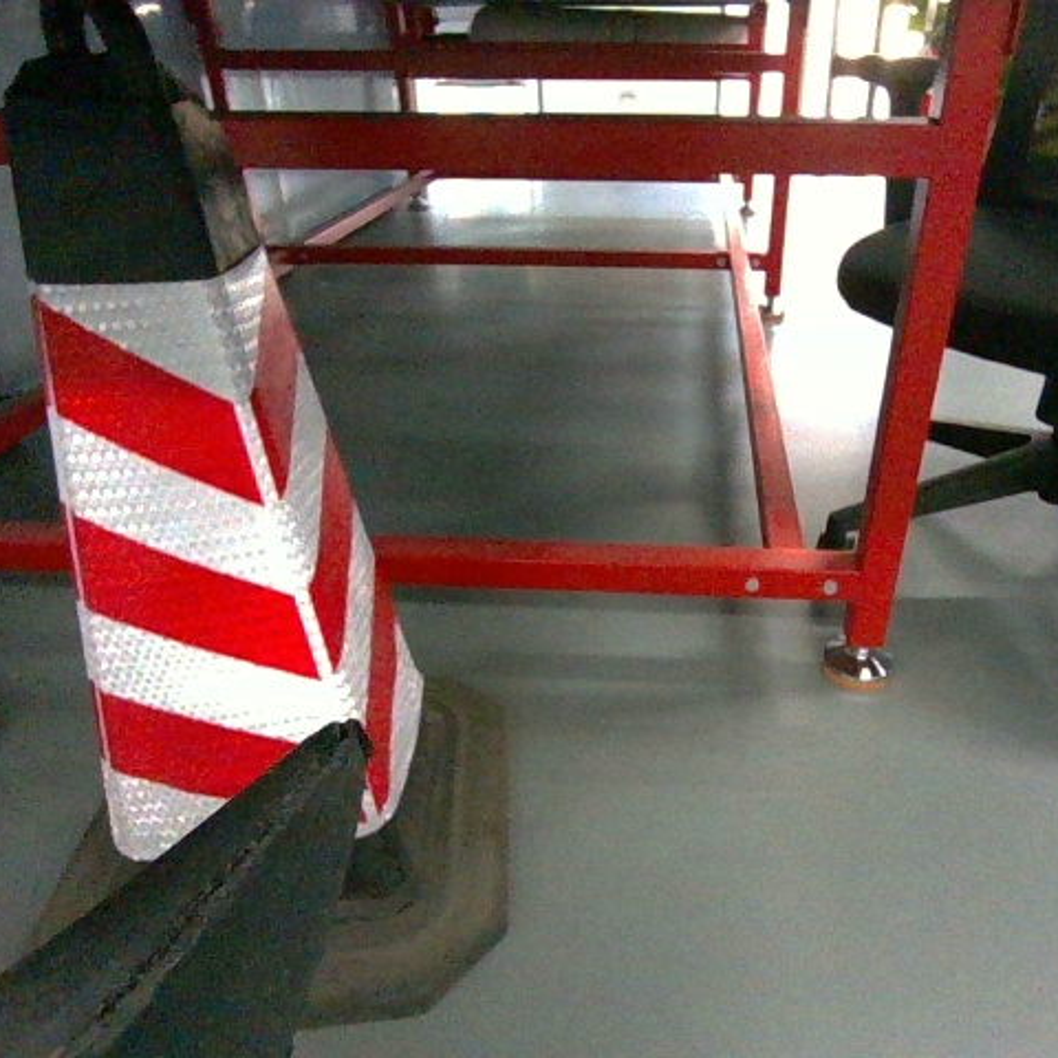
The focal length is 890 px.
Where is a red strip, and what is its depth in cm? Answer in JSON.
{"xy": [104, 386], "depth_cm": 52.3}
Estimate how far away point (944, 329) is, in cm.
77.2
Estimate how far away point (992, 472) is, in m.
1.128
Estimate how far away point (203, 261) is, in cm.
50.7
